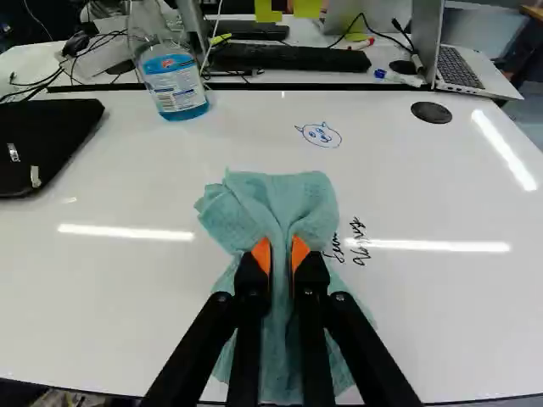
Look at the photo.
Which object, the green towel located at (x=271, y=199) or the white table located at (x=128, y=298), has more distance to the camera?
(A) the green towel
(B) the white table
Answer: (B)
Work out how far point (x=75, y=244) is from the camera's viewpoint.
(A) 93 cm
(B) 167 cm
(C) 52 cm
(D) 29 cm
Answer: (D)
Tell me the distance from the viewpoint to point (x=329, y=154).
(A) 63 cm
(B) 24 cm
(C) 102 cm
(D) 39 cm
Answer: (D)
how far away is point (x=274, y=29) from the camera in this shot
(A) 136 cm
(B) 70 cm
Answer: (B)
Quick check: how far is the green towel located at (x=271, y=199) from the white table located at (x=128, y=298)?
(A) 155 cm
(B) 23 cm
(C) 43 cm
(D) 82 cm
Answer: (B)
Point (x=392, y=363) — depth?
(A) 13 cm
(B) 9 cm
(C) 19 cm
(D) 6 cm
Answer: (B)
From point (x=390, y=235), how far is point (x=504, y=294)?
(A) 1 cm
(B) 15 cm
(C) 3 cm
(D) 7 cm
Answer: (B)
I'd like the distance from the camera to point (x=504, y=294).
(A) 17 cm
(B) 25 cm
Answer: (B)
